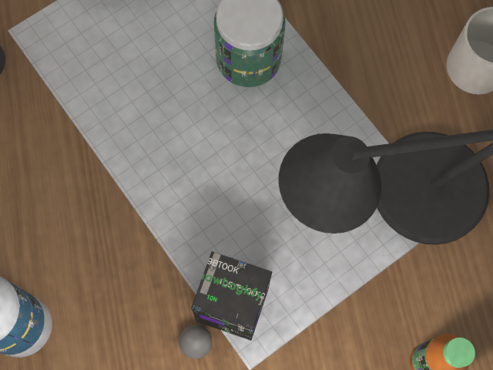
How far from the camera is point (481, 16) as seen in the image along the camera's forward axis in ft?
3.32

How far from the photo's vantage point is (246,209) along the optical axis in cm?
101.1

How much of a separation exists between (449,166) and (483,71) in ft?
0.41

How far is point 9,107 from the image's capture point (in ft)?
3.44

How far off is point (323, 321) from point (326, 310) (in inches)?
0.59

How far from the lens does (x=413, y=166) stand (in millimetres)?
1011

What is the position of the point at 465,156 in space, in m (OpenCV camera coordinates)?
(0.283, -0.036, 1.015)

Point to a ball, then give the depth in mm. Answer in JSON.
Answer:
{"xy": [196, 341], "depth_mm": 924}

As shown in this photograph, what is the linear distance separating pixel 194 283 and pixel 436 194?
32.6 cm

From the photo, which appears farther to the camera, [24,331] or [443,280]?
[443,280]

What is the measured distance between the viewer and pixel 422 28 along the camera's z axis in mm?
1087

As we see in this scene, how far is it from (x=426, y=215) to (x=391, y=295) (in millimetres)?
110

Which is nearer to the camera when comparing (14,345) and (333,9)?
(14,345)

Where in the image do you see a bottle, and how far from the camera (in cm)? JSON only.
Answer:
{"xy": [443, 354], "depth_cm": 83.6}

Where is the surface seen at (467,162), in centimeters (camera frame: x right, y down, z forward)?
(26.1, -2.7, 93.2)

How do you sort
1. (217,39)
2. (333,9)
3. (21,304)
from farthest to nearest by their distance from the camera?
(333,9) → (217,39) → (21,304)

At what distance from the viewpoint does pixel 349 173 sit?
79.0cm

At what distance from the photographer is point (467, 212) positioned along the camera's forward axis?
994 mm

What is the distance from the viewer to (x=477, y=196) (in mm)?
1000
